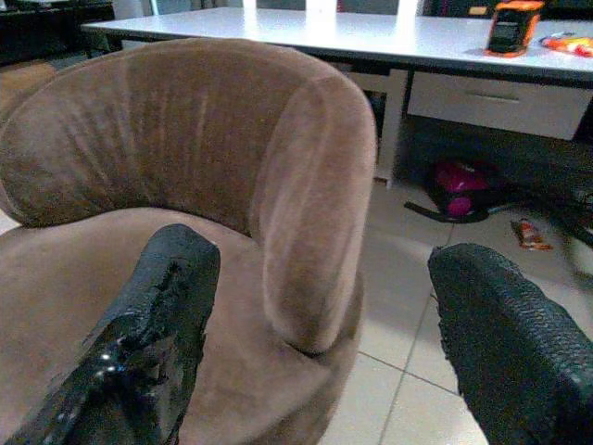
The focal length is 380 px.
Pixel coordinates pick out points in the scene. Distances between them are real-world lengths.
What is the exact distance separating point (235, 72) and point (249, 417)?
600mm

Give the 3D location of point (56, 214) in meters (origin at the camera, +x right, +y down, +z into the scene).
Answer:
(-0.525, -0.009, 0.826)

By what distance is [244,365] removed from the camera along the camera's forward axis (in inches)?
20.93

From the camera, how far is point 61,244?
0.747m

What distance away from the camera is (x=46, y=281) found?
2.114 feet

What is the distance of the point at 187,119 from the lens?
78.1 centimetres

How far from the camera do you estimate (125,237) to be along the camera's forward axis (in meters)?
0.762

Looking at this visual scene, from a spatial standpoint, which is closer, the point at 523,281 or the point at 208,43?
the point at 523,281

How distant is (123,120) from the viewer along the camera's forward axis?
0.820 m

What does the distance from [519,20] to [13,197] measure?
3.382ft

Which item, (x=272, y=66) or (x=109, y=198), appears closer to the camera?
(x=272, y=66)

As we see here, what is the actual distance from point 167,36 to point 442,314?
1.049 metres

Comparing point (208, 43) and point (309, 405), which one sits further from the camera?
point (208, 43)

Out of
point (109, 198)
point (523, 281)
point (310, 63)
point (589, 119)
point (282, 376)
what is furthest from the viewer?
point (589, 119)

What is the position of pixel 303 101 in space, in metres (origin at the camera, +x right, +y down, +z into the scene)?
(0.013, -0.195, 0.626)

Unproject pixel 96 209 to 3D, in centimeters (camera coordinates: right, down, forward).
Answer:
(-45.7, -2.2, 86.6)

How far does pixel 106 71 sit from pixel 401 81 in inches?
38.12

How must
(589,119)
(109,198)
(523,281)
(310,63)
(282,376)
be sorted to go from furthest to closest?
(589,119) > (109,198) > (310,63) > (282,376) > (523,281)

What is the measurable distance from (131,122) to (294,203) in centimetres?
50.5

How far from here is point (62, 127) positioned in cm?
79.3

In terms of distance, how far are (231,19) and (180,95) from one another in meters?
0.521

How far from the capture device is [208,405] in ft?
1.602

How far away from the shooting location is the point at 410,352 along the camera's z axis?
38.19 inches
